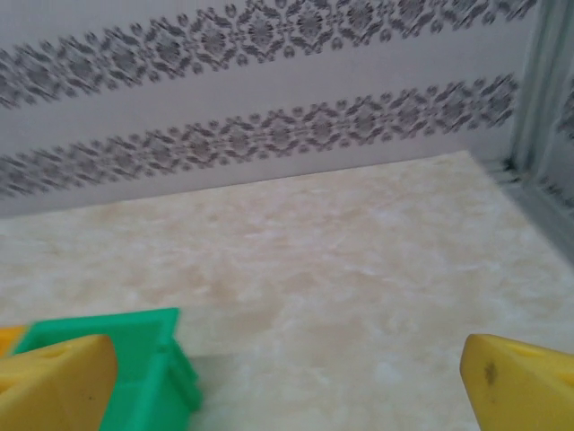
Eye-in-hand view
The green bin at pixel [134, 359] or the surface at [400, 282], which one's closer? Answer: The green bin at pixel [134, 359].
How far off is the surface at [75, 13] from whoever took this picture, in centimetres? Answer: 41.3 cm.
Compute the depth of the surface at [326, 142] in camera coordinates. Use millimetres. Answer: 506 mm.
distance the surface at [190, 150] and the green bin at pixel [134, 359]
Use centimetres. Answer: 31.8 cm.
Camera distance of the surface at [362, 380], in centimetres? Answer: 27.1 cm.
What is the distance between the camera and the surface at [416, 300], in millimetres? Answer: 322 mm.
